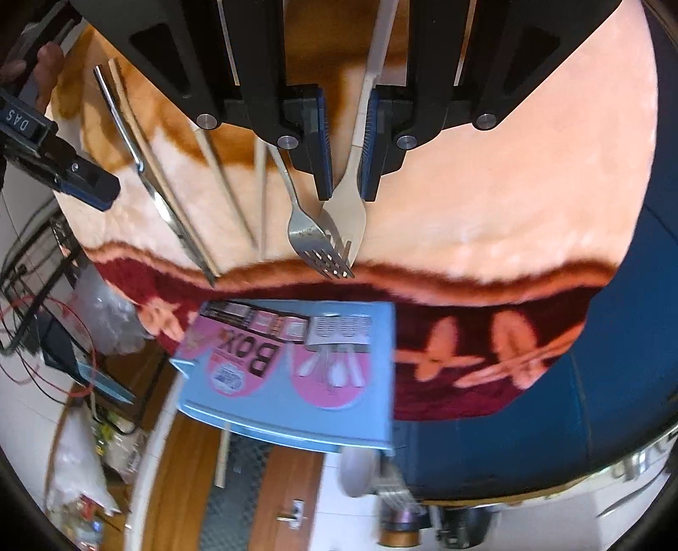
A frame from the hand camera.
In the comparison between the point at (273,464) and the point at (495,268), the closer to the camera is the point at (495,268).
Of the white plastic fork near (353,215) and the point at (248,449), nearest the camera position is the white plastic fork near (353,215).
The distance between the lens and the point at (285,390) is 146 millimeters.
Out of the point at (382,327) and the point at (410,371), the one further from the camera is the point at (410,371).
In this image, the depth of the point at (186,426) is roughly 1011 millimeters.
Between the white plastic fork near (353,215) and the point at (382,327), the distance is 87 millimeters.
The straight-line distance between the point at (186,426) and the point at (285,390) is 1445 millimeters.
